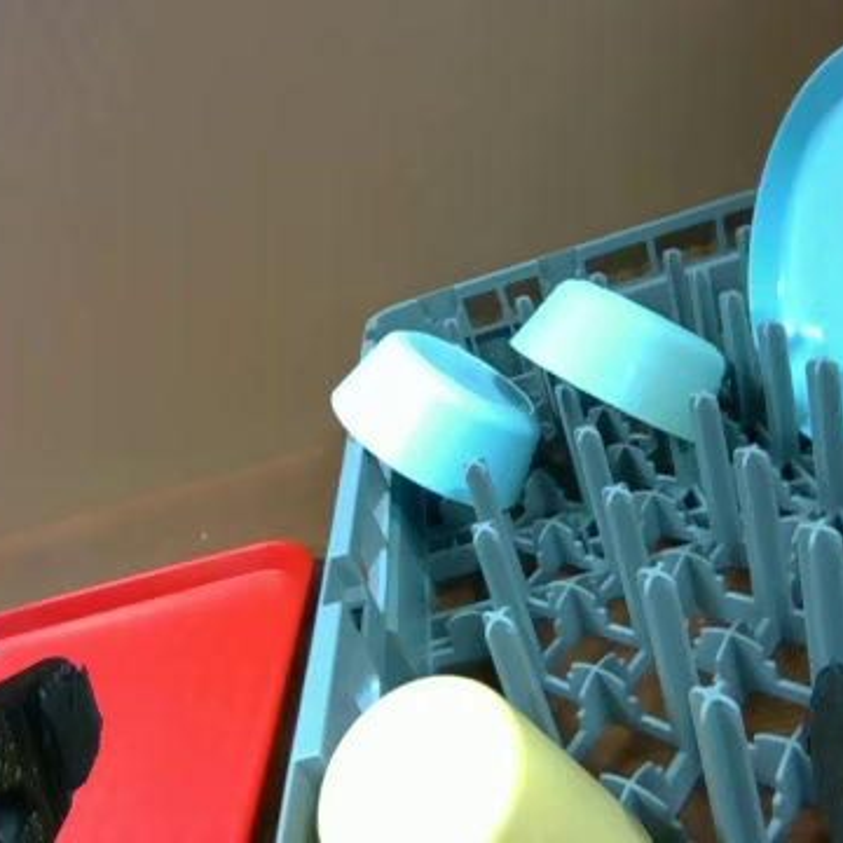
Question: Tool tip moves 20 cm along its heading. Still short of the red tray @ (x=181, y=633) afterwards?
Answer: Yes

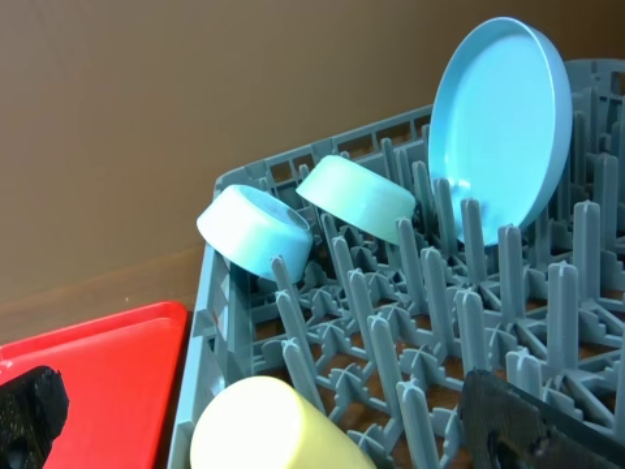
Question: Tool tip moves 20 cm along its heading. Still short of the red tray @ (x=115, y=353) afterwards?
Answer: Yes

